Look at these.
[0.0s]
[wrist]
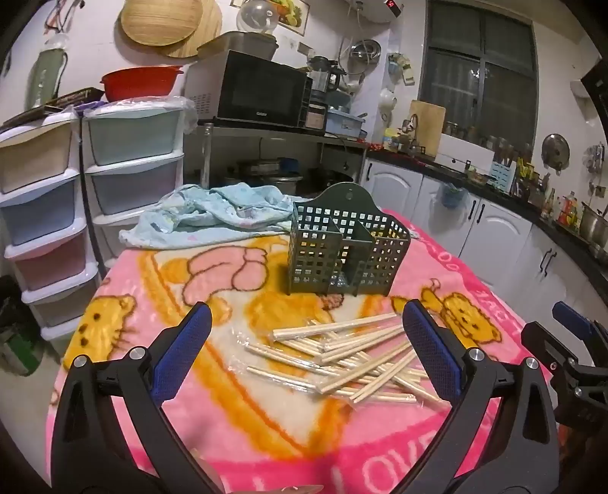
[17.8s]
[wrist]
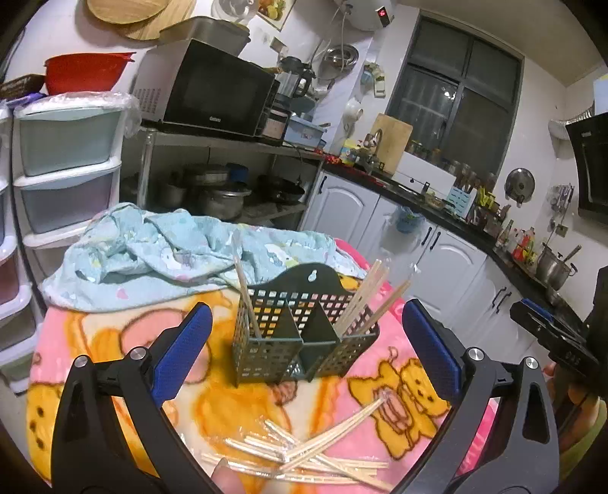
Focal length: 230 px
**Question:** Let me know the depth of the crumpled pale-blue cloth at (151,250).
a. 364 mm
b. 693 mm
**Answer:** a. 364 mm

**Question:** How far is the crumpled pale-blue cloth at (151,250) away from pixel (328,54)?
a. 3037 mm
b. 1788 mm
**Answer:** b. 1788 mm

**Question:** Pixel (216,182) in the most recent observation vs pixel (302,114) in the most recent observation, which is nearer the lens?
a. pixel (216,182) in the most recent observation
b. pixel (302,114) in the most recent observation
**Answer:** a. pixel (216,182) in the most recent observation

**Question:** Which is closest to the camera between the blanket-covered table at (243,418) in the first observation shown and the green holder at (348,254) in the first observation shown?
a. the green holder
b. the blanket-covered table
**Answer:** b. the blanket-covered table

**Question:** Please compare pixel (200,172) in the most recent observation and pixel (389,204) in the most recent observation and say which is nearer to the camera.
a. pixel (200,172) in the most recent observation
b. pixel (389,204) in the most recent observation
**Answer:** a. pixel (200,172) in the most recent observation

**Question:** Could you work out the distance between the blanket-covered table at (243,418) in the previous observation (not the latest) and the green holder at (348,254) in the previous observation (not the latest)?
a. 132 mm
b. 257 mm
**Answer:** b. 257 mm

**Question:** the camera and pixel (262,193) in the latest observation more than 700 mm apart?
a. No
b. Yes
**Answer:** b. Yes

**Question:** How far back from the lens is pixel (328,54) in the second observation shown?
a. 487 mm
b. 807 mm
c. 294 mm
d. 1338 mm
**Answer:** d. 1338 mm

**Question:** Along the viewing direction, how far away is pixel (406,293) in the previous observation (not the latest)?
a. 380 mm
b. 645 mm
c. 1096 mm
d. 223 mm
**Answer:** a. 380 mm

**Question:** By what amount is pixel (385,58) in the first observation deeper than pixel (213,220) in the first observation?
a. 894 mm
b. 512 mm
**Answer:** a. 894 mm

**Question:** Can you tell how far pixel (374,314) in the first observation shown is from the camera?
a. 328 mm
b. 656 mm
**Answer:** a. 328 mm

